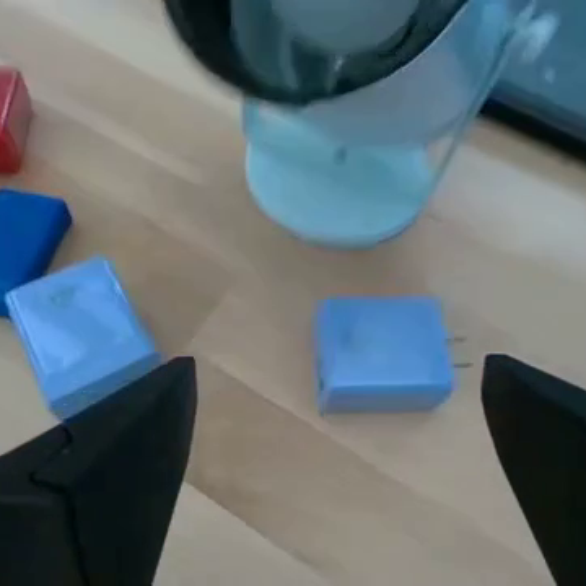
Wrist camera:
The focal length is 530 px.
Input: Checking: how far is the lavender block from my camera right now?
A. 10 cm
B. 5 cm
C. 48 cm
D. 22 cm
Output: D.
Input: How far should the jaws open to grab the lavender block?
A. 3 cm
B. 11 cm
C. 6 cm
D. 1 cm
Output: C.
